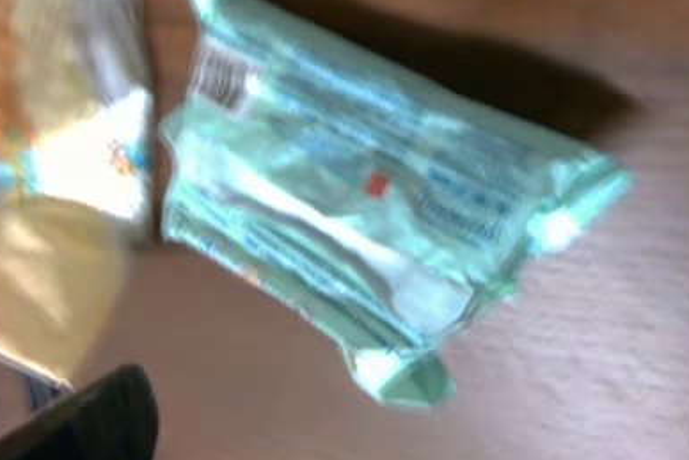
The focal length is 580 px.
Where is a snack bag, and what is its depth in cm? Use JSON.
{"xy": [4, 68], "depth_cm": 14.8}
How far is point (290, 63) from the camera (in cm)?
14.4
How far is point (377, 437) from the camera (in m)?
0.21
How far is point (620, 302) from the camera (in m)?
0.15
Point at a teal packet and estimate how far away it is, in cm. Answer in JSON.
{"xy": [379, 196], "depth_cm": 13.0}
